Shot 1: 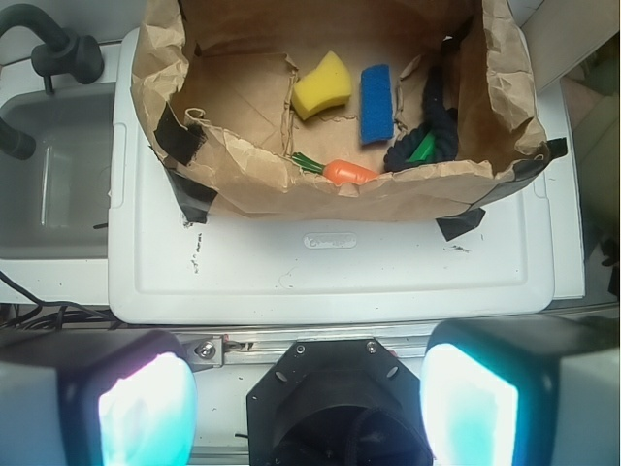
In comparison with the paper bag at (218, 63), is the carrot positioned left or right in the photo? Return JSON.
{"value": "right"}
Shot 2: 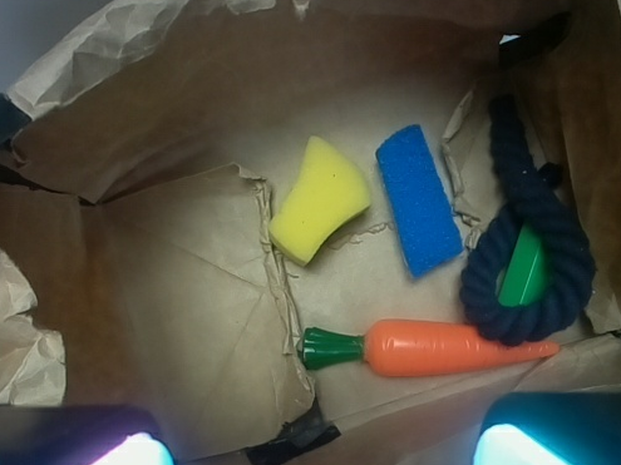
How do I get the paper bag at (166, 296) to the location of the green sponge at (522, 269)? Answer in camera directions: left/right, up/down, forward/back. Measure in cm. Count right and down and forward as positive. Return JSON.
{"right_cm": 18.1, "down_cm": -1.3, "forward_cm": -3.5}
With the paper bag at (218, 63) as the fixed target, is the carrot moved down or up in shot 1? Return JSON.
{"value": "up"}
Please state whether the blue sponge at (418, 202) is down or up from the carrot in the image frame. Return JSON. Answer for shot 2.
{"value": "up"}
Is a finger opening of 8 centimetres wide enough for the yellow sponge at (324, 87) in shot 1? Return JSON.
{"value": true}
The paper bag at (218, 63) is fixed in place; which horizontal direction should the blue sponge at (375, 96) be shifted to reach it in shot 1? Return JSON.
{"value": "left"}
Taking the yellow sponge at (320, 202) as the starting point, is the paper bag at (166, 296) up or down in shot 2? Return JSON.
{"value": "down"}
